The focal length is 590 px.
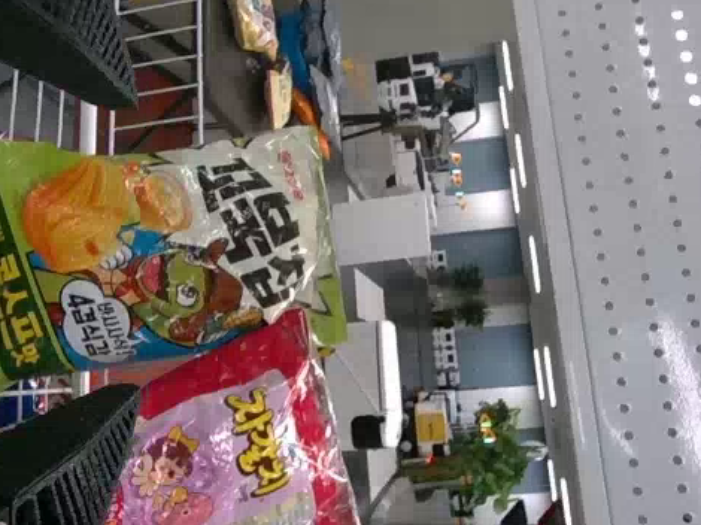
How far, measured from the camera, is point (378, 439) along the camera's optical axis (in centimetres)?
324.8

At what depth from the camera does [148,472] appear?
1.063 ft

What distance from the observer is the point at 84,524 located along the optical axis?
14.1cm

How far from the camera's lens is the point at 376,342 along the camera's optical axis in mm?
3383

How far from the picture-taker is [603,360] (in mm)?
368

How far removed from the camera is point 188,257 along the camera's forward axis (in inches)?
14.65

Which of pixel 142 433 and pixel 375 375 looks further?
pixel 375 375

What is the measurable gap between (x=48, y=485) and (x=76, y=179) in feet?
0.93

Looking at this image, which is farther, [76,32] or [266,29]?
[266,29]

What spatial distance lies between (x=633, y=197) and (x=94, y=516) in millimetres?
356

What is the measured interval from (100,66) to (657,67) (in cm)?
37.7

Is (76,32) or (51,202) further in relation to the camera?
(51,202)

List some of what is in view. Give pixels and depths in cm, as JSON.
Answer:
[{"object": "green bag", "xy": [152, 248], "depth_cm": 36.7}, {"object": "perforated white panel", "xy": [689, 263], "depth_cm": 36.6}, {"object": "pink bag", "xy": [234, 479], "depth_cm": 34.5}]

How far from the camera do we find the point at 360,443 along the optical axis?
3292 millimetres

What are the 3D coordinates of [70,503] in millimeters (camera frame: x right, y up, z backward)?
(-64, -55, -138)

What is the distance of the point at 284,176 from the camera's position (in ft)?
1.37

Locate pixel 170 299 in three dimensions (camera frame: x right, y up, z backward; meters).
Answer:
(-0.110, -0.022, -0.364)

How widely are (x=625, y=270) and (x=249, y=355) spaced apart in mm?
245
